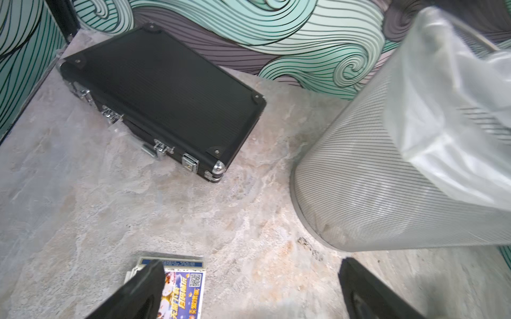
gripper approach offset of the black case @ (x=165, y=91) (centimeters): 26.4
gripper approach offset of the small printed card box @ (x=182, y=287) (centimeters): 8.0
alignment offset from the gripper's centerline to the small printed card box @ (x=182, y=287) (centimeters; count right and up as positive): (-9.3, -15.9)
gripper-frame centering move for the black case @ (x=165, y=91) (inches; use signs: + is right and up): (-5.8, 2.0)
